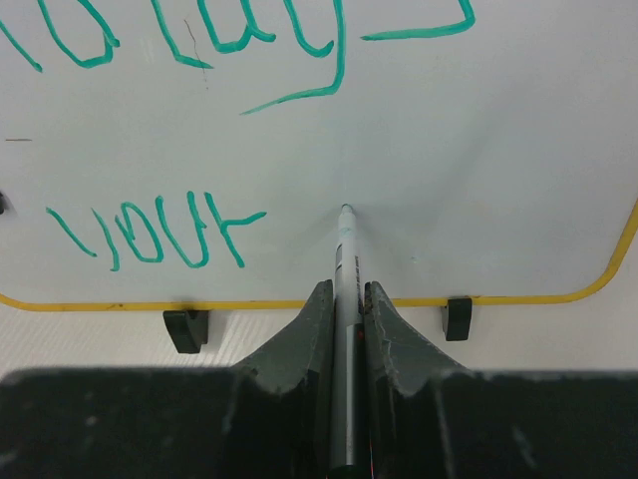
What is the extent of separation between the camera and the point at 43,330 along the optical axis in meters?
0.28

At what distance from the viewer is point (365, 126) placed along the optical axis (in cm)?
17.6

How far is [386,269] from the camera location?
0.23 meters

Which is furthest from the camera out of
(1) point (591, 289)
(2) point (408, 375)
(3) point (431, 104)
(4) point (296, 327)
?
(1) point (591, 289)

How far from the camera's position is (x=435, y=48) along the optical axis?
0.508 feet

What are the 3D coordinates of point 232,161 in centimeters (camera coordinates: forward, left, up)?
(19.3, 3.7, 3.4)

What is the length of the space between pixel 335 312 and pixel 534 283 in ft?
0.50

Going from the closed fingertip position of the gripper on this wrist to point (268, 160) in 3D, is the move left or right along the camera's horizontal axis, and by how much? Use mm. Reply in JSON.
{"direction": "left", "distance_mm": 33}

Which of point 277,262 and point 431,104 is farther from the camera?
point 277,262

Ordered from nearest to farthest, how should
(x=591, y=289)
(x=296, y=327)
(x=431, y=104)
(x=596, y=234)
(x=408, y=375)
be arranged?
(x=408, y=375)
(x=296, y=327)
(x=431, y=104)
(x=596, y=234)
(x=591, y=289)

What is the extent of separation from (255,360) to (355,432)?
2.5cm

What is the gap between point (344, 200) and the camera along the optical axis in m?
0.20

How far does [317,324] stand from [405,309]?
0.577 feet

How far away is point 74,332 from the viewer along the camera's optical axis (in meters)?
0.28

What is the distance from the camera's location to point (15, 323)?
0.934 feet

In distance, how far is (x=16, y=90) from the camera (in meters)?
0.18

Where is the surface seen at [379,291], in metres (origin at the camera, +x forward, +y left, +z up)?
(0.128, -0.018, -0.016)

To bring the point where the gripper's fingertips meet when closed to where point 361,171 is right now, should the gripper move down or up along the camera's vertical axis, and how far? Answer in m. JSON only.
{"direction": "up", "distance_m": 0.047}

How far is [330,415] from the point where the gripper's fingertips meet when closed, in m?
0.06

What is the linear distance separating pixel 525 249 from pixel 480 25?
0.366ft

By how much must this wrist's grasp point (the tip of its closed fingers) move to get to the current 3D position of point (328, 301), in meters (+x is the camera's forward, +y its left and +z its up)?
(-0.029, 0.008, 0.000)

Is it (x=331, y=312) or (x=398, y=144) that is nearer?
(x=331, y=312)

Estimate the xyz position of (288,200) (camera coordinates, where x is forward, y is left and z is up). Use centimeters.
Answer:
(20.3, 1.4, 1.8)

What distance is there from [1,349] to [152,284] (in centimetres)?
11.8

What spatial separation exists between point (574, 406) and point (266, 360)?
0.194 ft

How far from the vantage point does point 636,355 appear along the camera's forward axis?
24.9 cm

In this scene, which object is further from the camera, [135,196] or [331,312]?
[135,196]
